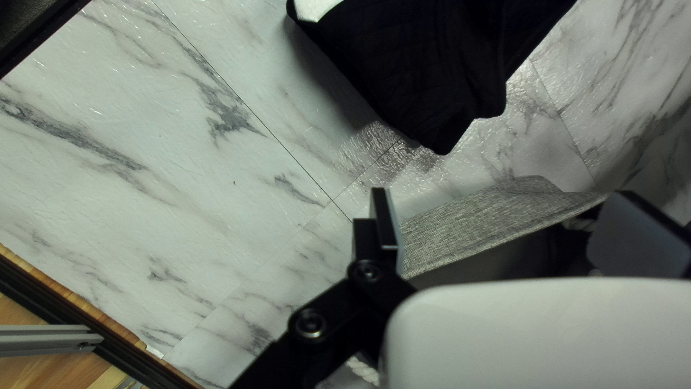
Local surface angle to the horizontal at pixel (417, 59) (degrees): 41
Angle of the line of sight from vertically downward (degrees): 22
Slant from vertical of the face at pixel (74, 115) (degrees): 90
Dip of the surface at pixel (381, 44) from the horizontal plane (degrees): 9
